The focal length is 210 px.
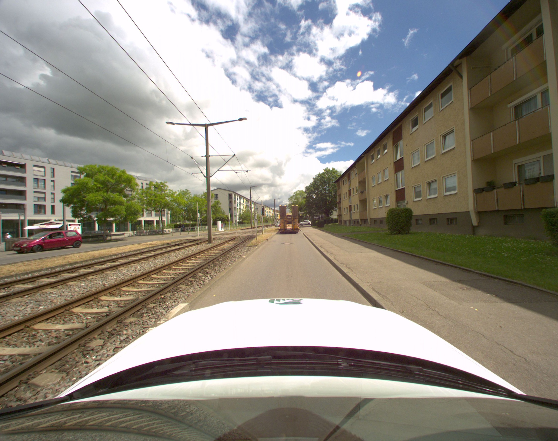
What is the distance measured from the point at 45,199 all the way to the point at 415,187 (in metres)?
69.6

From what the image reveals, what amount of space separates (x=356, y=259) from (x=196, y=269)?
5626 millimetres

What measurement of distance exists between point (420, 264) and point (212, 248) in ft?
37.9

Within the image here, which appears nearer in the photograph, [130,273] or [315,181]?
[130,273]

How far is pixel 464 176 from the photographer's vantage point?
1203 centimetres

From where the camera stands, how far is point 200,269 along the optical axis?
7.42 m

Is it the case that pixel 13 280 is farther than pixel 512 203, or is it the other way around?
pixel 512 203

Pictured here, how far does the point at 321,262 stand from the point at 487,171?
433 inches

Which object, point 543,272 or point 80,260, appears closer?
point 543,272

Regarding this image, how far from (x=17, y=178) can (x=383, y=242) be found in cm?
7005

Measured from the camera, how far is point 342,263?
7.05 meters

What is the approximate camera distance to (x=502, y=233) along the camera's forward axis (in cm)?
991

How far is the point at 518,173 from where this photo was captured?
406 inches

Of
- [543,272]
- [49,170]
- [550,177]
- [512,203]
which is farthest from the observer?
[49,170]

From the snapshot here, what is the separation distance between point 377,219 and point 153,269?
24019mm

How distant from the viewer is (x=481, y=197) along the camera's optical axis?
35.4 ft

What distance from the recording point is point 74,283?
6.33m

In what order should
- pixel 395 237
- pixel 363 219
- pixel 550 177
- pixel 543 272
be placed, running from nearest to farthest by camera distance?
1. pixel 543 272
2. pixel 550 177
3. pixel 395 237
4. pixel 363 219

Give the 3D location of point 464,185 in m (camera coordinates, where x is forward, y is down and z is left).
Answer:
(12.08, -1.92, -10.51)

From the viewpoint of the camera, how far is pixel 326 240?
1471 cm

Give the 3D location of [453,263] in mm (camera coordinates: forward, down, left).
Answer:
(5798, 1216, -4742)

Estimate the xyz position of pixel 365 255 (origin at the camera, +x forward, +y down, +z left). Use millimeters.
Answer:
(8102, 1382, -3214)

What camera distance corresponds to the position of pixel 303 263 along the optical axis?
24.7 feet
